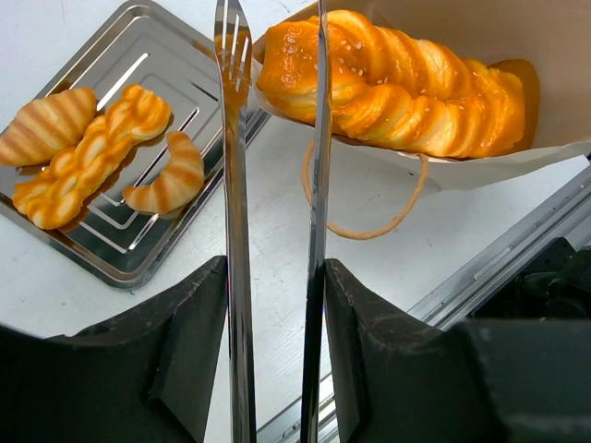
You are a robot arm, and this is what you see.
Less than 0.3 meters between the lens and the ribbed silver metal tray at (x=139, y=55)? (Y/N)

N

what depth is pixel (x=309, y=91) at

0.235 meters

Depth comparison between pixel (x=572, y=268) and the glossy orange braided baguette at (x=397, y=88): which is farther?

Pixel (x=572, y=268)

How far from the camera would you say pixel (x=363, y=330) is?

0.075 meters

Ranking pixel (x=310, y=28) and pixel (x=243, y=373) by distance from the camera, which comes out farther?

Pixel (x=310, y=28)

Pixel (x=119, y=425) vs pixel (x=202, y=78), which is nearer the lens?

Pixel (x=119, y=425)

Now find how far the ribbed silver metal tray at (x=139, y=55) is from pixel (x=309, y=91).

0.380 meters

